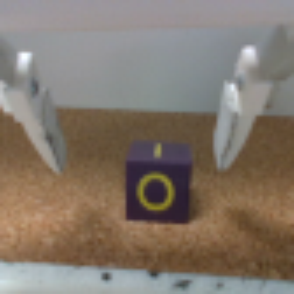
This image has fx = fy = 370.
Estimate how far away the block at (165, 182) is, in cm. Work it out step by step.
True size ≈ 3.2 cm
Opposite edges: (127, 182), (187, 182)
Apparent size = 187 − 127 = 60 px
Distance from the camera = focal length × true size / apparent size = 370 × 3.2 / 60 = 19.7 cm
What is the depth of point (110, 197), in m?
0.230
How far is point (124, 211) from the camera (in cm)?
21.4
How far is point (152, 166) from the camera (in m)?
0.192
